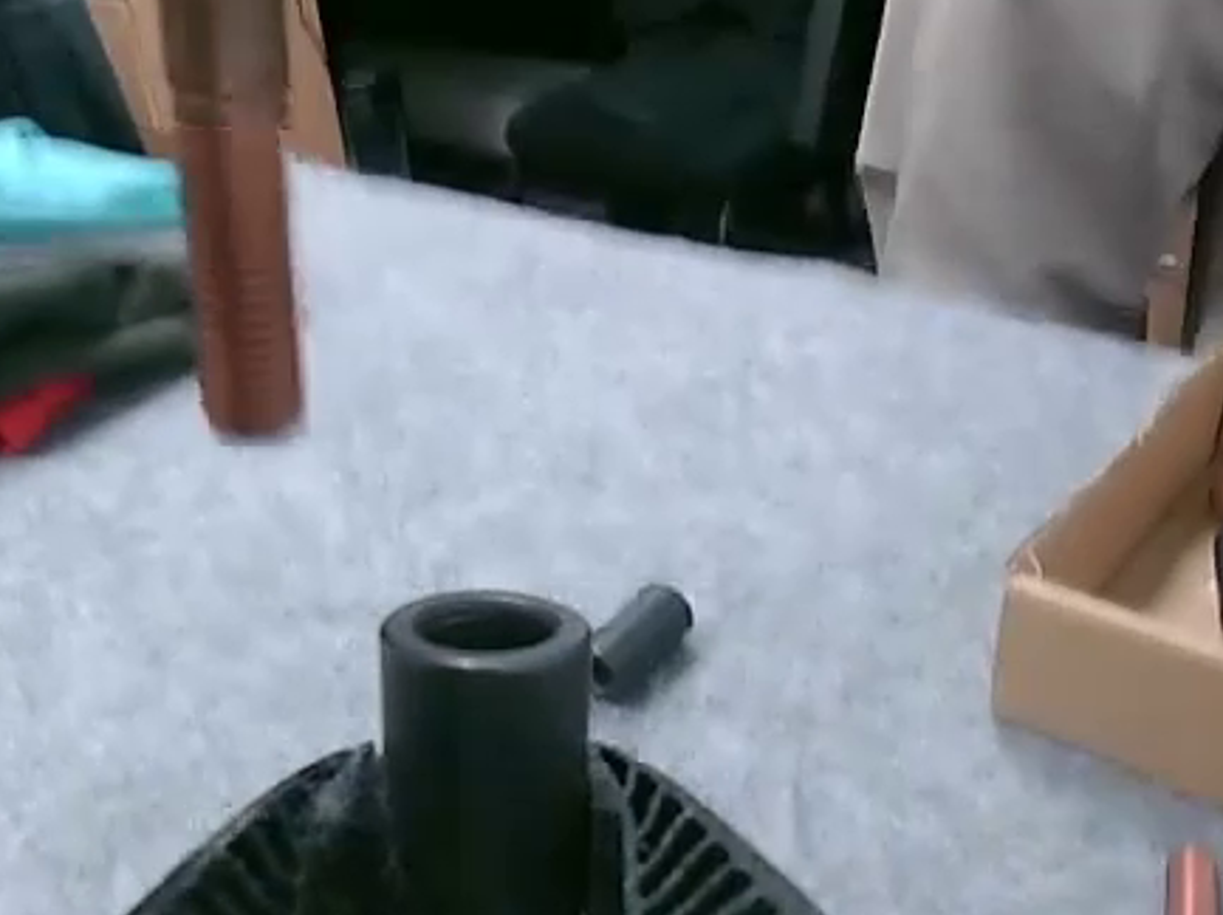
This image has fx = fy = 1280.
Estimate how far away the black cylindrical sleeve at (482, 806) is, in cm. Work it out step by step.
Real size ≈ 1.8 cm
Edge pixels: (391, 806), (588, 806)
Apparent size = 588 - 391 = 197 px
Distance from the camera = focal length * real size / apparent size = 1280 * 1.8 / 197 = 11.7 cm
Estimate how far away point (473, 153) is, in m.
2.191
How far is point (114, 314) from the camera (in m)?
0.476
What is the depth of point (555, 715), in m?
0.114
